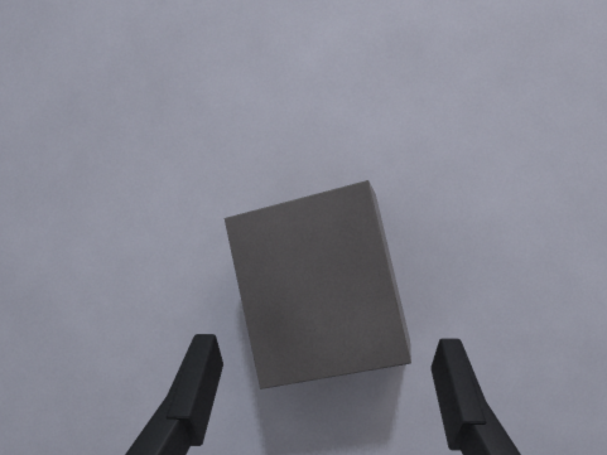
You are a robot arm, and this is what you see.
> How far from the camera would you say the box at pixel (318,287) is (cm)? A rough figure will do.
The camera is 17 cm from the box at pixel (318,287).
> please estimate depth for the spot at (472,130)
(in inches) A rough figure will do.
The camera is 8 in from the spot at (472,130).
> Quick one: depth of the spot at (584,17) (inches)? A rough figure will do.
I'd estimate 7 in.
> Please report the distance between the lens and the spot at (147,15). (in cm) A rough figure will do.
It's 26 cm away.
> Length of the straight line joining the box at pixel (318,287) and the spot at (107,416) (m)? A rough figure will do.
About 0.18 m, straight-line.
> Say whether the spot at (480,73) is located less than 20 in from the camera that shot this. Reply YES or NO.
YES
